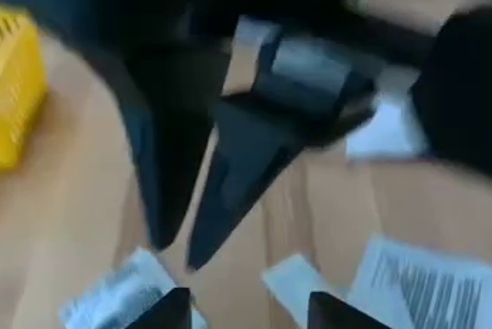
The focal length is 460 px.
Q: Give me the side offset to the packet seen at (x=125, y=299), measured from the fingertips. Use centimetres. Reply in plain English.
A: Close to 5.0cm left.
Q: In the direction the gripper is pointing, how far off is the packet seen at (x=125, y=299)? Use centimetres. Reply in plain English.
A: That'd be 9.1cm.
